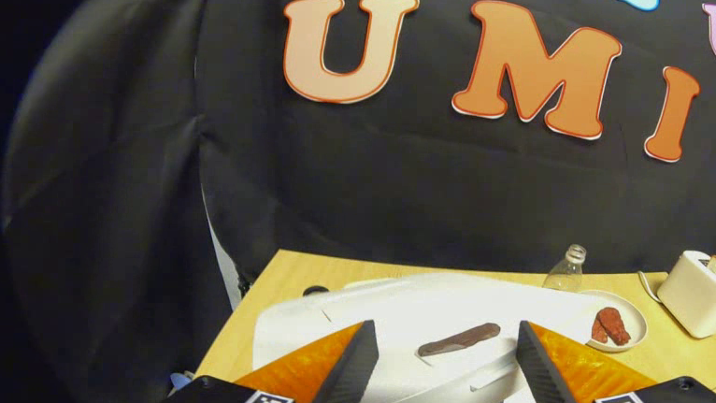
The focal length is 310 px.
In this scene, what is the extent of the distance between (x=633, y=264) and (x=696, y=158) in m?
0.430

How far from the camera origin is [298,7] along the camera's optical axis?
0.573m

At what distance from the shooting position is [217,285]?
0.934m

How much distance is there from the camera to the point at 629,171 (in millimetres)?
505

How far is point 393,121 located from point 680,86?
77.1 cm

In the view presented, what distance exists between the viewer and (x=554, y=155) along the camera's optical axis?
0.551 m

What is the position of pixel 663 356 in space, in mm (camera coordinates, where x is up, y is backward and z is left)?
(-349, -258, -540)

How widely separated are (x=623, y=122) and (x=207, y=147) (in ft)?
3.604

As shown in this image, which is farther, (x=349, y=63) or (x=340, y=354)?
(x=349, y=63)

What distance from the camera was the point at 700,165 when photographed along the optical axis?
0.407 meters

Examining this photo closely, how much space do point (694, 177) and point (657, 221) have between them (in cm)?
20.2

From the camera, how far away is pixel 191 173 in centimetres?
76.6

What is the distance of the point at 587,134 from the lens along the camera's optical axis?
1.660ft

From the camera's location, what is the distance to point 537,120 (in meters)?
0.531

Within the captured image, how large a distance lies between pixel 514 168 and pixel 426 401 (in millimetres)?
608

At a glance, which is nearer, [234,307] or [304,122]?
[304,122]

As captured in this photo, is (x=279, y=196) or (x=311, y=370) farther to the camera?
(x=279, y=196)

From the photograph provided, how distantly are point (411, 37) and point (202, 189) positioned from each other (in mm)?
731

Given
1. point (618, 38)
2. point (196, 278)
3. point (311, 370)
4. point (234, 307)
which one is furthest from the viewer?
point (234, 307)

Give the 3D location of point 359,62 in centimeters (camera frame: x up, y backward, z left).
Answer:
(34.3, -59.5, 1.6)

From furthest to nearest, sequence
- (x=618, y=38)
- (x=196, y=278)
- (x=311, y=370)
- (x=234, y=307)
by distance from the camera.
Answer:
(x=234, y=307) → (x=196, y=278) → (x=618, y=38) → (x=311, y=370)

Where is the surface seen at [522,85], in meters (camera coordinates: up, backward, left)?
(0.282, -0.506, -0.323)

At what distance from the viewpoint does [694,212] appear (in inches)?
18.05
